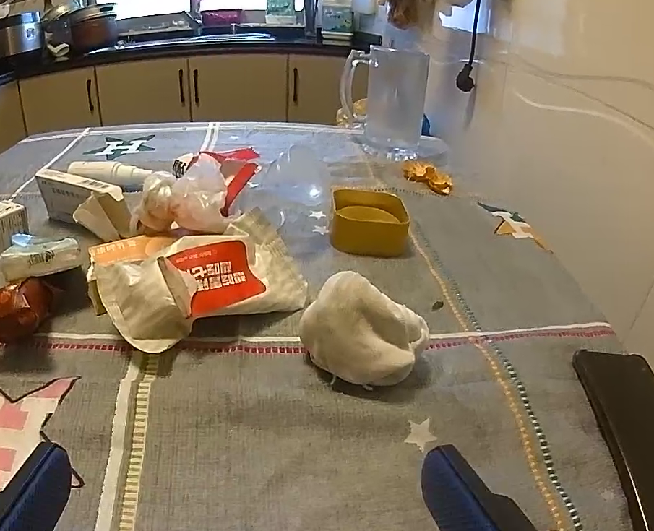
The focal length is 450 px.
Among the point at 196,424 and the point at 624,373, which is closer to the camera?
the point at 196,424

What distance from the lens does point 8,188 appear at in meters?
0.425

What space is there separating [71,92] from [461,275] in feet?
5.538

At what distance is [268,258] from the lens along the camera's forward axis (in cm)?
28.6

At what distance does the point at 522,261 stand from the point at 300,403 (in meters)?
0.265

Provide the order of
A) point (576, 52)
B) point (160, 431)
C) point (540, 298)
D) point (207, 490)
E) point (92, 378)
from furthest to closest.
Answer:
1. point (576, 52)
2. point (540, 298)
3. point (92, 378)
4. point (160, 431)
5. point (207, 490)

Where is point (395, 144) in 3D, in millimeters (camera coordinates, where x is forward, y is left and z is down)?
(591, -98, -166)

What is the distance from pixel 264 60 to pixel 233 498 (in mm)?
1604

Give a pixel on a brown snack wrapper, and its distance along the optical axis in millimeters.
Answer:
(12, 310), 198 millimeters

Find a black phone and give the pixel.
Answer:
[648, 458]

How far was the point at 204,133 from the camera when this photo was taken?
61.9 centimetres

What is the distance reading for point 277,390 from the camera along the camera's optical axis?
8.60 inches

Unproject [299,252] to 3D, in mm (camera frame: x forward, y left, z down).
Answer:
(347, 21, -10)

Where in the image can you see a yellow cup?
(370, 219)

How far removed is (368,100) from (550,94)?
11.02 inches

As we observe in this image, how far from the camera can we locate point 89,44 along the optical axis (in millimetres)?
1621

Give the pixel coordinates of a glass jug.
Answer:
(392, 108)

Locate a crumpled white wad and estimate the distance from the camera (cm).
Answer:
(363,339), 20.8 cm

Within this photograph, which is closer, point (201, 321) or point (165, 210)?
point (201, 321)

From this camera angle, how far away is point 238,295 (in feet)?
0.829

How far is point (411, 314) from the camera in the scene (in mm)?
219

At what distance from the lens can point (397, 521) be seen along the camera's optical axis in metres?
0.163
